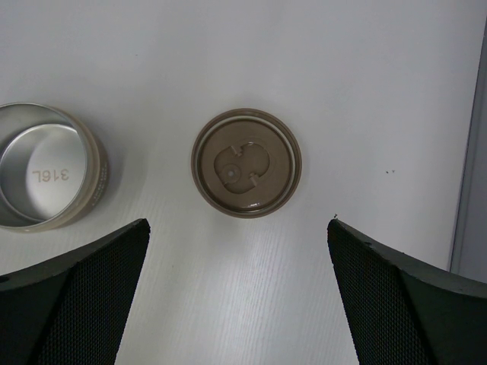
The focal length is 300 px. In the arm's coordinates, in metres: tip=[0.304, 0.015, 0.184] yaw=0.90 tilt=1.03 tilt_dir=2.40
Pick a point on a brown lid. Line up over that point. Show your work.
Brown lid: pixel (246, 160)
Where the gripper would land: (219, 228)
Offset right in the image ≈ 0.027 m
Offset up in the image ≈ 0.072 m
Image right, in the arm's axes = (cos(yaw), sin(yaw)) = (cos(0.90), sin(0.90)) = (0.622, 0.783)
Image up, in the arm's axes = (-sin(yaw), cos(yaw)) = (-0.783, 0.622)
Move = offset right × image right + offset up × image up = 0.027 × (0.622, 0.783) + 0.072 × (-0.783, 0.622) = (-0.040, 0.066) m
New position = tip + move = (0.304, 0.015) + (-0.040, 0.066) = (0.264, 0.081) m
Length of the move = √((-0.040)² + 0.066²) = 0.077 m
Lined up before moving (within 0.02 m)? 0.077 ≥ 0.02, so no
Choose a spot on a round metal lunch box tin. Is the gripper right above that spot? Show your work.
Round metal lunch box tin: pixel (53, 160)
Where the gripper would land: (219, 228)
Offset right in the image ≈ -0.170 m
Offset up in the image ≈ 0.068 m
Image right, in the arm's axes = (cos(yaw), sin(yaw)) = (cos(0.90), sin(0.90)) = (0.622, 0.783)
Image up, in the arm's axes = (-sin(yaw), cos(yaw)) = (-0.783, 0.622)
Move = offset right × image right + offset up × image up = -0.170 × (0.622, 0.783) + 0.068 × (-0.783, 0.622) = (-0.159, -0.091) m
New position = tip + move = (0.304, 0.015) + (-0.159, -0.091) = (0.145, -0.076) m
Length of the move = √((-0.159)² + (-0.091)²) = 0.183 m
Lined up (within 0.02 m)? 0.183 ≥ 0.02, so no
